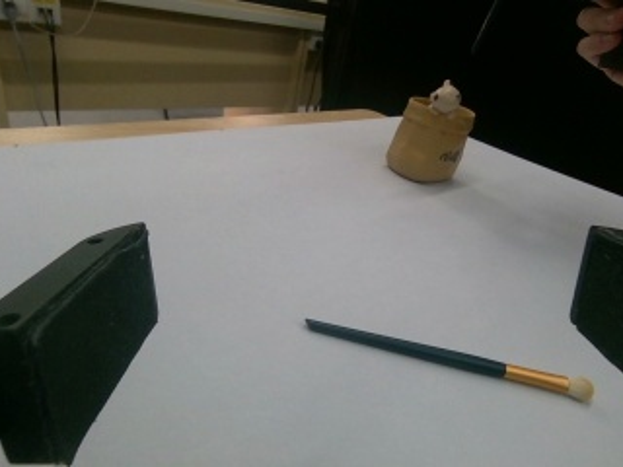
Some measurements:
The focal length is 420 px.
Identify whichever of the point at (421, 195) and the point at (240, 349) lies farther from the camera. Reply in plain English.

Farther: the point at (421, 195)

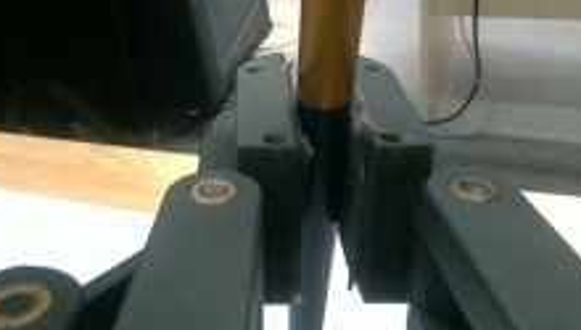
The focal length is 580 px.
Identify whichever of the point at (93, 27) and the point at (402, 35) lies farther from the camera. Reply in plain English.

Farther: the point at (402, 35)

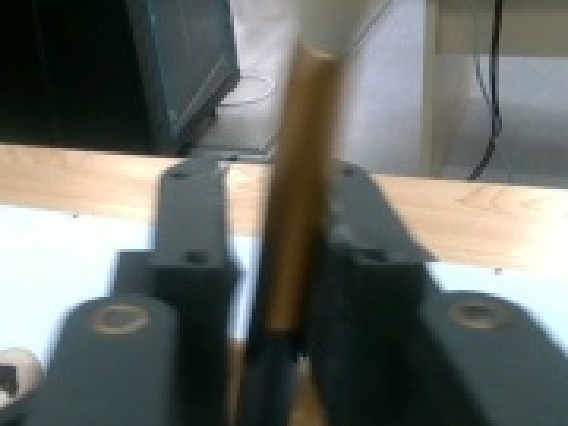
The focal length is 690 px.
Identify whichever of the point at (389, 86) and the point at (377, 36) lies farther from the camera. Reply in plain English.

Farther: the point at (377, 36)

